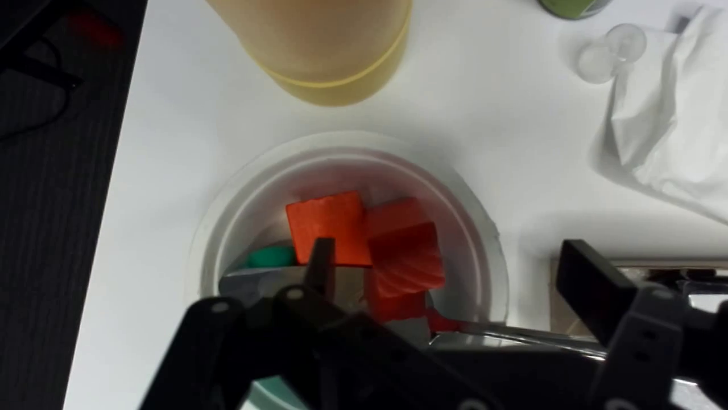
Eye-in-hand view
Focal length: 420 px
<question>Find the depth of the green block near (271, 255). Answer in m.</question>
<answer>0.223 m</answer>
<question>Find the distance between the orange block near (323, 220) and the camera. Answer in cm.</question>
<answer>21.2 cm</answer>
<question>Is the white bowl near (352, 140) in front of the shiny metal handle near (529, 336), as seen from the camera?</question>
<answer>no</answer>
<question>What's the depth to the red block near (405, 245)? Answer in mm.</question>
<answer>178 mm</answer>
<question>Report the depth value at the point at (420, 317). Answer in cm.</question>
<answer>20.5 cm</answer>
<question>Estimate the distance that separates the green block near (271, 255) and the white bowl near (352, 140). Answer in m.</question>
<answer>0.077 m</answer>
